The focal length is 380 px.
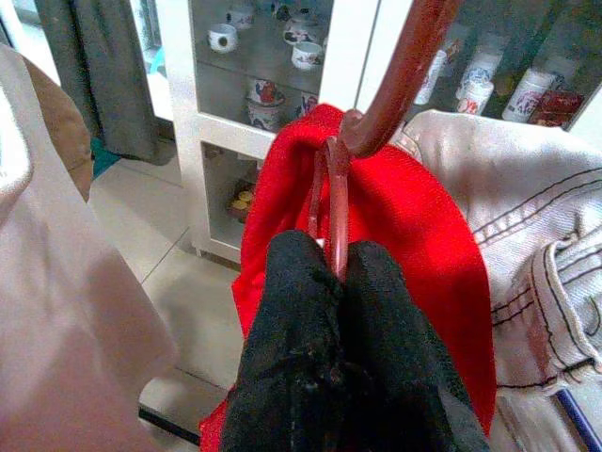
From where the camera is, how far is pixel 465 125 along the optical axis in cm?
18.3

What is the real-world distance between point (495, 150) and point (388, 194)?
0.07 metres

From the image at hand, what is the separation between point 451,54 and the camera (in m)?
0.62

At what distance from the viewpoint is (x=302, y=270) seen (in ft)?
0.24

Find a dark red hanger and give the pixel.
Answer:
[340, 202]

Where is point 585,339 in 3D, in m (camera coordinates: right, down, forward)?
(0.086, 0.036, 0.115)

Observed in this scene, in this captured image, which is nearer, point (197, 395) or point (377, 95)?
point (377, 95)

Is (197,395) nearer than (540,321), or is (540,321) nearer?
(540,321)

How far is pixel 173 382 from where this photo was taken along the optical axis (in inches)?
34.27

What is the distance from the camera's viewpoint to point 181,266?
1071 millimetres

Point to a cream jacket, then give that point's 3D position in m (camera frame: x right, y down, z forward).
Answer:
[527,282], at (0.080, 0.021, 0.134)

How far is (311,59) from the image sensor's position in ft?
2.22

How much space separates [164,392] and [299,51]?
776 millimetres

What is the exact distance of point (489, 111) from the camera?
65.2 cm

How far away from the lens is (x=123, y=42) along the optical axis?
3.192ft

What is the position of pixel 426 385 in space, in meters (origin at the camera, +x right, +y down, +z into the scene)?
(0.019, 0.025, 0.057)

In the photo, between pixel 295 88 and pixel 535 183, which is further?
pixel 295 88

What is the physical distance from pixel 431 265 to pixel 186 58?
0.66 m

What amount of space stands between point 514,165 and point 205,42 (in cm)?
65.7
